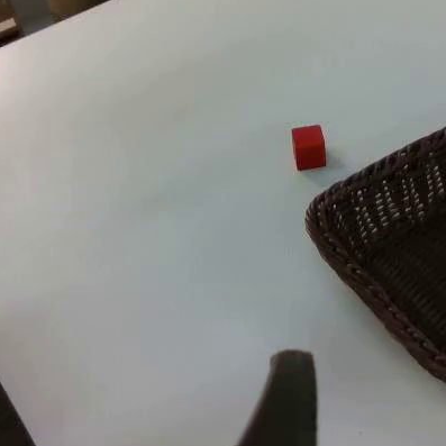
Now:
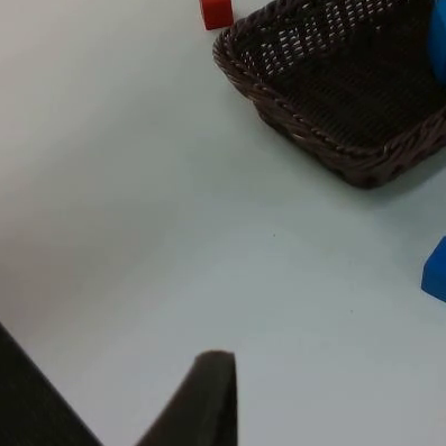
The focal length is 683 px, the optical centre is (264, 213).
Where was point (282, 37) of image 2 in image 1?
[378, 200]
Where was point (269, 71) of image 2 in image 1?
[361, 233]
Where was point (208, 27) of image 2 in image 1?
[299, 168]
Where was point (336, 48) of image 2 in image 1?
[435, 207]
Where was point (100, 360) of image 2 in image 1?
out of view
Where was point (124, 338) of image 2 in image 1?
out of view
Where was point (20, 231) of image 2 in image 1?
[97, 400]
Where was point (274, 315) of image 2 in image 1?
out of view
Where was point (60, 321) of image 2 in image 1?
out of view
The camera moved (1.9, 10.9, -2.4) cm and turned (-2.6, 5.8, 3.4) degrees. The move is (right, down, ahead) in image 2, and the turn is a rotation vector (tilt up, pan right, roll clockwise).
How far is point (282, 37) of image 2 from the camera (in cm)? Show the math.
Match in image 1: (378, 200)
Lens distortion: small
With the camera's turn undone = (378, 200) rotated by (2.6, -5.8, -3.4) degrees = (306, 165)
Shift in y = 165 - 37 = 128 px
Pixels from centre = 165 - 213 = -48 px
Depth = (focal length * move down - pixels from centre * move ahead) / shift = (683 * 10.9 - (-48) * (-2.4)) / 128 = (7444.7 - 115.2) / 128 = 7329.5 / 128 = 57.3 cm
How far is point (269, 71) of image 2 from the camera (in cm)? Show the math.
Match in image 1: (361, 233)
Lens distortion: small
With the camera's turn undone = (361, 233) rotated by (2.6, -5.8, -3.4) degrees = (291, 198)
Shift in y = 198 - 71 = 127 px
Pixels from centre = 198 - 213 = -15 px
Depth = (focal length * move down - pixels from centre * move ahead) / shift = (683 * 10.9 - (-15) * (-2.4)) / 127 = (7444.7 - 36) / 127 = 7408.7 / 127 = 58.3 cm
